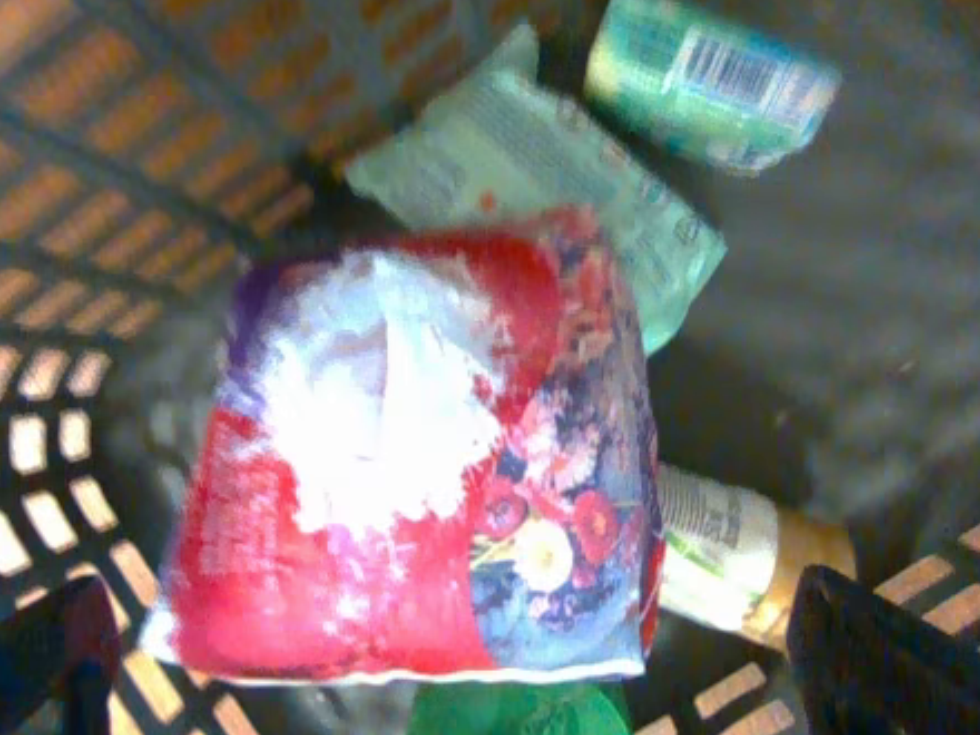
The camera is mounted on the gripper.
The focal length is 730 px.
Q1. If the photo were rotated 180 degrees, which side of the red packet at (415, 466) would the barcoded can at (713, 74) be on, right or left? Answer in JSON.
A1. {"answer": "left"}

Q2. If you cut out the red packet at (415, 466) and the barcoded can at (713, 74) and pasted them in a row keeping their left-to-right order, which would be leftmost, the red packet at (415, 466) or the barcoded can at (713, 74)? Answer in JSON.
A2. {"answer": "the red packet"}

